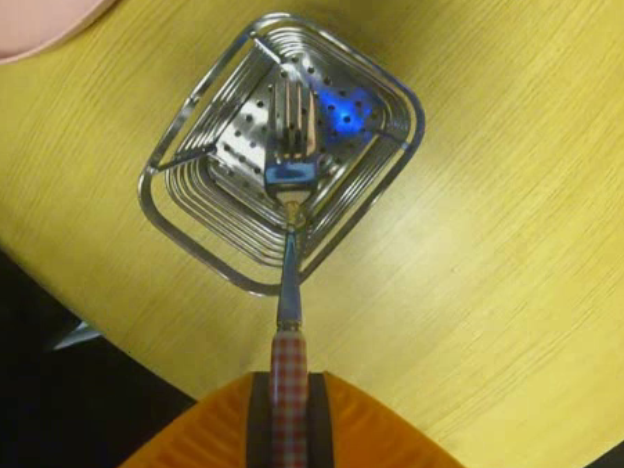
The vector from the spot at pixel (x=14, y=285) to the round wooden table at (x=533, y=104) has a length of 41.2 cm.
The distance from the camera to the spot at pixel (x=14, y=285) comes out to 32.2 cm.
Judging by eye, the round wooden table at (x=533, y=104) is 22.9 cm from the camera.
